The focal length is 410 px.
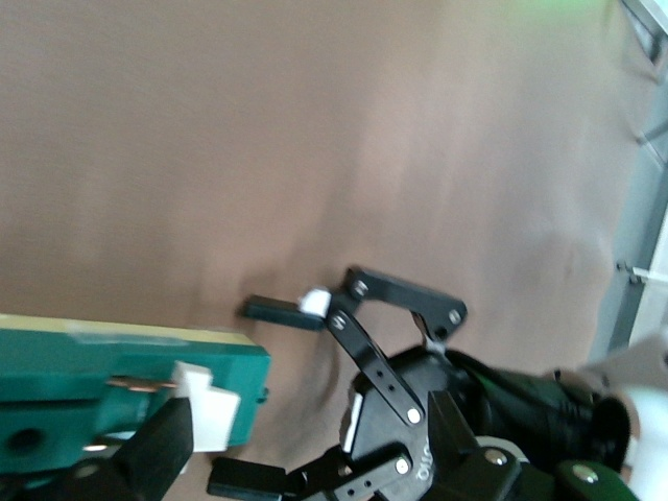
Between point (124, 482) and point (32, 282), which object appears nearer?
point (124, 482)

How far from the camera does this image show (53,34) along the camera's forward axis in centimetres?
13.7

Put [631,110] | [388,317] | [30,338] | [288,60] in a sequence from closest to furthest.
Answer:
1. [30,338]
2. [288,60]
3. [388,317]
4. [631,110]

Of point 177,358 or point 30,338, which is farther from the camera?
point 177,358

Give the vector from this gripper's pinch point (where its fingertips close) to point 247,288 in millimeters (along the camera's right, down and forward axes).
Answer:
(-35, -41, 43)

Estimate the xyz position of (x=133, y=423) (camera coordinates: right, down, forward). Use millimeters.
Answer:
(-72, 61, 142)

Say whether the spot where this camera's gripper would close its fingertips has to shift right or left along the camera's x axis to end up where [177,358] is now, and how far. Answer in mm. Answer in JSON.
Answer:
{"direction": "left", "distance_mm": 51}

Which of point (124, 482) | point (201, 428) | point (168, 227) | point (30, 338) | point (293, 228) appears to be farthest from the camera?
point (293, 228)

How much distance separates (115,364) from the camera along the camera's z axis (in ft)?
0.45

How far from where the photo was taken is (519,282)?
1.329 feet

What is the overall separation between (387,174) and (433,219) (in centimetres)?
6.1

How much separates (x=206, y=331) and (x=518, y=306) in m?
0.33

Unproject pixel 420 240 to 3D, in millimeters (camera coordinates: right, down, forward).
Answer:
(60, -8, 289)

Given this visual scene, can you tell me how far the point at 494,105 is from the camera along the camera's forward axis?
1.032 ft

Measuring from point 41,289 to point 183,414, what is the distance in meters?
0.07

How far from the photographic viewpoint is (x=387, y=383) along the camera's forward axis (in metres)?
0.20

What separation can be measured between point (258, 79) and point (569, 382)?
0.710 feet

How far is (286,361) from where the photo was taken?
0.765ft

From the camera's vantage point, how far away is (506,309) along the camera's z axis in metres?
0.40

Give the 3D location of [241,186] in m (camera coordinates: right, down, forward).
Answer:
(-0.045, -0.031, 0.193)

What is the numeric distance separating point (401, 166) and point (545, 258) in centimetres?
26.0

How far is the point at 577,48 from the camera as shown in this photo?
0.39 meters

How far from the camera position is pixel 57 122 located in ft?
0.47

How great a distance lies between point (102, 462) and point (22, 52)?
0.432 feet

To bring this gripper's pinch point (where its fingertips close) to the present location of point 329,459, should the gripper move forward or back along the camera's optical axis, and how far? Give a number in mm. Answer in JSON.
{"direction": "forward", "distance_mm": 48}

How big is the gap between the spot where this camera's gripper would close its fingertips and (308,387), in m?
0.09

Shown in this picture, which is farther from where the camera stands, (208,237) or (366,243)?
(366,243)
